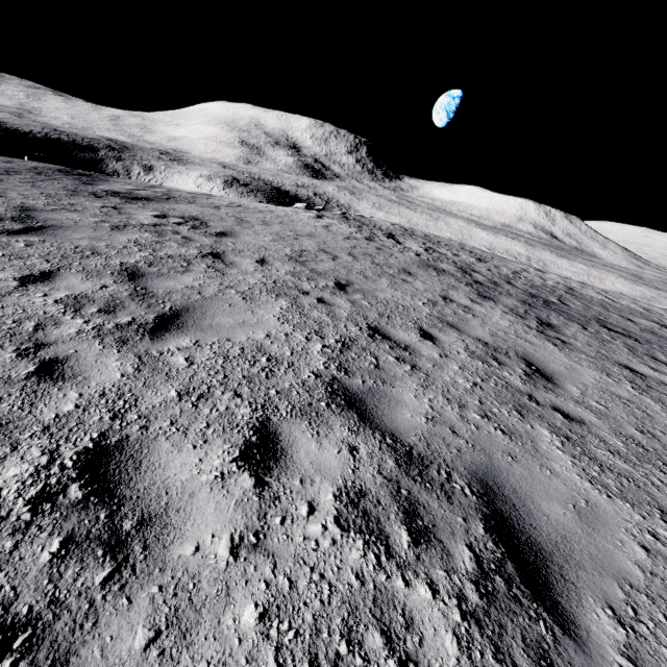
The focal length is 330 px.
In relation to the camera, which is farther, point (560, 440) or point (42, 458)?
point (560, 440)

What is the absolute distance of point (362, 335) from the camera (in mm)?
5199

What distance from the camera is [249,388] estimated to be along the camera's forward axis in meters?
3.28

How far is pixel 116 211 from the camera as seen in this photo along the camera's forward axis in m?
8.74

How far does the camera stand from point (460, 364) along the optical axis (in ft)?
16.8

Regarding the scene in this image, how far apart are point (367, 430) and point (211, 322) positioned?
8.38ft

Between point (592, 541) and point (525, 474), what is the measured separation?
638 millimetres

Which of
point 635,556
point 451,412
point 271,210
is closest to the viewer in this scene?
point 635,556

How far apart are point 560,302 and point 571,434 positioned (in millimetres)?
10467

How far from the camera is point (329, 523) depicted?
2152 mm

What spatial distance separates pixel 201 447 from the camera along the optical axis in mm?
2484

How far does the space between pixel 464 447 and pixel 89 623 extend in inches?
116

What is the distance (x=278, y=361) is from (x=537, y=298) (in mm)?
11639

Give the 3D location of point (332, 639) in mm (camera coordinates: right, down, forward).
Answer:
(-3, 1473, 1606)

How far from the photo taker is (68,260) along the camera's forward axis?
5.14 m

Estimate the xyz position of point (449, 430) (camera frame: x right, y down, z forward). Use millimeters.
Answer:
(1193, 1000, 3424)

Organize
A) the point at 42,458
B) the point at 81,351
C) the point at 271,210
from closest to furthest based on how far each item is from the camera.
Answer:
the point at 42,458
the point at 81,351
the point at 271,210

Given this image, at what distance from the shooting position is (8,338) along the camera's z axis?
3.16 m

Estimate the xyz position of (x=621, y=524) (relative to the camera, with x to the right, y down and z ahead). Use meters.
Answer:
(2.43, 1.61, 2.81)

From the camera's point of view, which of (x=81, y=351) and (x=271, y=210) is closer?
(x=81, y=351)

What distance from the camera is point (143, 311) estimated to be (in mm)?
4266

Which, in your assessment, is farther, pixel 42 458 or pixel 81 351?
pixel 81 351

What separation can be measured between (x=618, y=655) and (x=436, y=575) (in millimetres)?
1036
